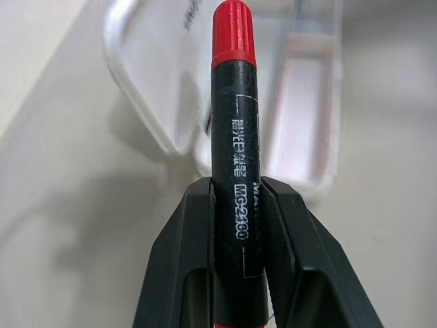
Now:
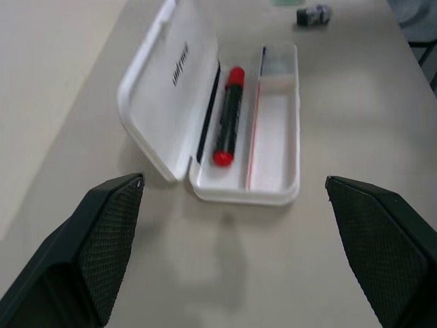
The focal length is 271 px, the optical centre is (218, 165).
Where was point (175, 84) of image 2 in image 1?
[188, 28]
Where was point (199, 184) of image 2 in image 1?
[205, 163]
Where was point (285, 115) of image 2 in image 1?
[318, 86]
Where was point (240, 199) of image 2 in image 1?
hidden
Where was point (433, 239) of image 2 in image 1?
on the gripper
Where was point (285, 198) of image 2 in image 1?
[312, 191]
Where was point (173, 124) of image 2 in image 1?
[180, 82]
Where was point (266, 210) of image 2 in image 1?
hidden
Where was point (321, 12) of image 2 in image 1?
out of view
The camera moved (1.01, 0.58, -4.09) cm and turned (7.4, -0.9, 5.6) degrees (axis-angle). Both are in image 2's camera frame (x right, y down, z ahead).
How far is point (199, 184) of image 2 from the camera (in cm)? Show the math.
Same point in image 1: (205, 163)
Lens distortion: small
Without the rotation = (205, 163) rotated by (-7.4, 0.9, -5.6) degrees = (211, 199)
Disparity in y = 199 - 184 = 15 px
Pixels from centre = 199 - 165 = 34 px
Depth = (focal length · move down - pixels from centre · move ahead) / disparity = (271 · 0.58 - 34 · (-4.09)) / 15 = (157.18 - (-139.06)) / 15 = 296.24 / 15 = 19.7 cm
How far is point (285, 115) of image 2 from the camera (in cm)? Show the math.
Same point in image 1: (318, 86)
Lens distortion: small
Without the rotation = (318, 86) rotated by (-7.4, 0.9, -5.6) degrees = (313, 113)
Disparity in x = 313 - 285 = 28 px
Pixels from centre = 313 - 218 = 95 px
Depth = (focal length · move right - pixels from centre · move ahead) / disparity = (271 · 1.01 - 95 · (-4.09)) / 28 = (273.71 - (-388.55)) / 28 = 662.26 / 28 = 23.7 cm
